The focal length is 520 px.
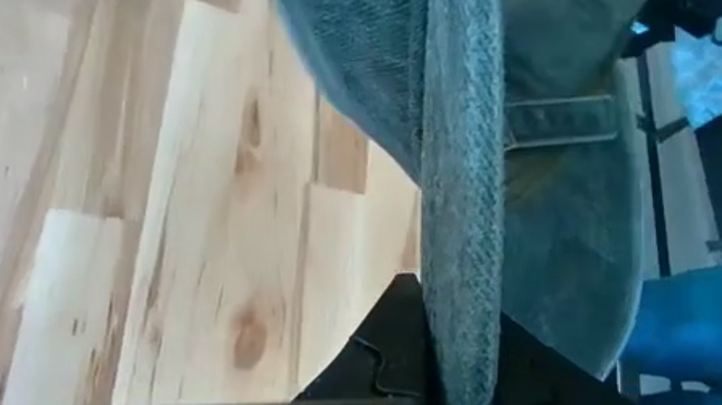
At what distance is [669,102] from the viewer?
7.263 ft

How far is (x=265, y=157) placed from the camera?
0.34m

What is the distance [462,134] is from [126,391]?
0.859 feet

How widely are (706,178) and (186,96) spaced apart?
93.42 inches

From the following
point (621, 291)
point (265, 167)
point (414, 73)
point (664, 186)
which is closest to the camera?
point (414, 73)

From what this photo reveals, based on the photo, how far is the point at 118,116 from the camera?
30.3cm

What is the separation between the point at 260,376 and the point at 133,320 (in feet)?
0.25

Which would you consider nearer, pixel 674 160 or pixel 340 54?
pixel 340 54

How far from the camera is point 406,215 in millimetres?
378

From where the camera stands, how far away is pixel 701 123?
2094 millimetres

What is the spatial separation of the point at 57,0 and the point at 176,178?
0.381 feet

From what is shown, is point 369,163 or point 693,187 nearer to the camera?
point 369,163

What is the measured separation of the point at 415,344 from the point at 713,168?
8.149ft

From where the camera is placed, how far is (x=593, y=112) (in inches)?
5.75

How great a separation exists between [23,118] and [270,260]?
0.487 feet

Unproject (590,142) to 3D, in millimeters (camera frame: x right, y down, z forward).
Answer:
(66, -17, 147)

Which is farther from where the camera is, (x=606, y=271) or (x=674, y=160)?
(x=674, y=160)

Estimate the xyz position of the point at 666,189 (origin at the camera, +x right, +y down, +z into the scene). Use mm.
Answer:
(1271, -55, 2084)

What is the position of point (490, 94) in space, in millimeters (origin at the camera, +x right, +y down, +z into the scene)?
(18, -15, 71)

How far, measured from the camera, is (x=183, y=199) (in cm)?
30.8

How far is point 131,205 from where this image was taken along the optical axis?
0.29 m

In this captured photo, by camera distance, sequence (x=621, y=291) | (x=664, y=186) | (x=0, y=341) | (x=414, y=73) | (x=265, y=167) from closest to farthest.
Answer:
(x=414, y=73), (x=621, y=291), (x=0, y=341), (x=265, y=167), (x=664, y=186)

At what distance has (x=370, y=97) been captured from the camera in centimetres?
11.0
